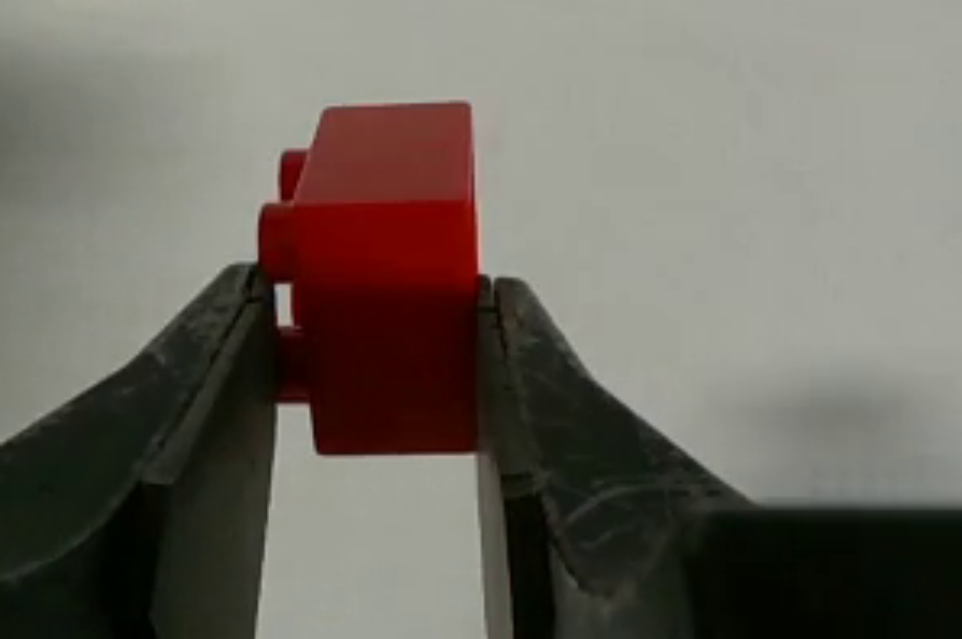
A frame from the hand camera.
Input: What's the depth to the red lego brick at <372, 227>, in cm?
Output: 13.5 cm
Input: Does the red lego brick at <372, 227> surpass 0.9 cm in width?
Output: Yes
